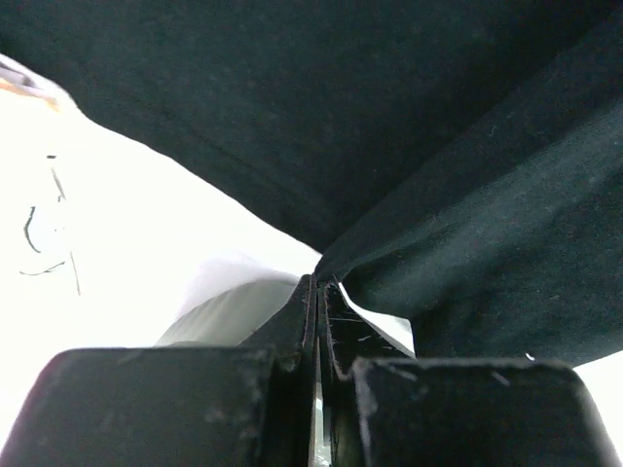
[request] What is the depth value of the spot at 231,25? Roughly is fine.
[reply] I'd estimate 12 cm.
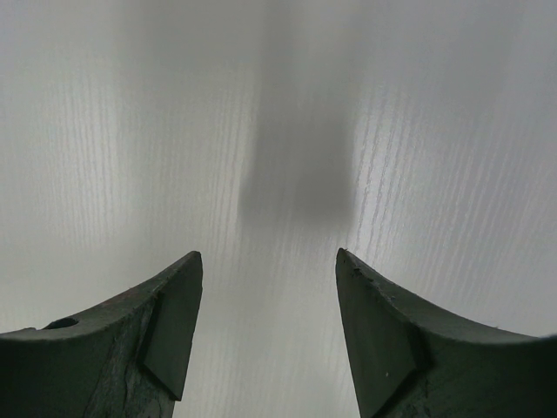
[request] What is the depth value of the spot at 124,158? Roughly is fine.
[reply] I'd estimate 19 cm.
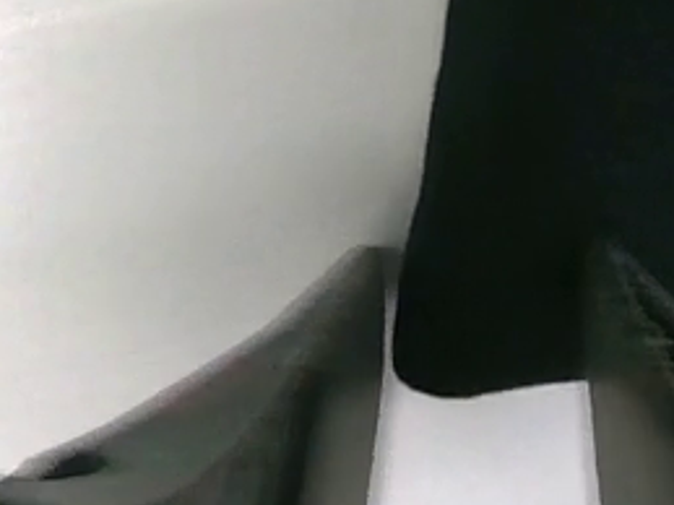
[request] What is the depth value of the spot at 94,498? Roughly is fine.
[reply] I'd estimate 7 cm.
